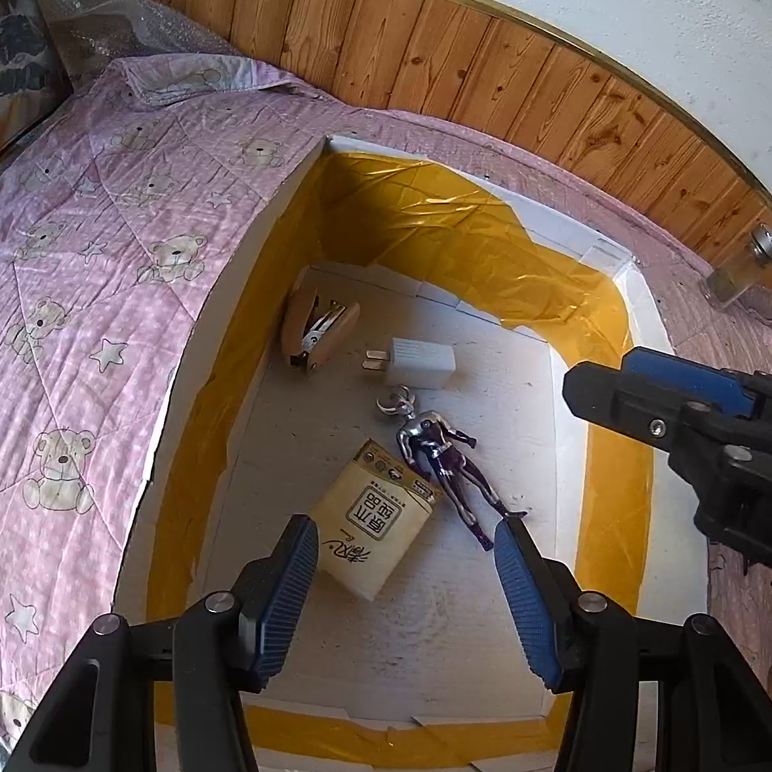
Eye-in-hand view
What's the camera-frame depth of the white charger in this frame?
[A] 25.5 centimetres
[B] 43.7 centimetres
A
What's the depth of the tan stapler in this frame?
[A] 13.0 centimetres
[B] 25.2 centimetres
B
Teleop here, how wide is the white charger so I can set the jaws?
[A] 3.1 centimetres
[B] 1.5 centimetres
A
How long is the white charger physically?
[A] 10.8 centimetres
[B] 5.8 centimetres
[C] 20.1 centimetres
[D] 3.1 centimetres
B
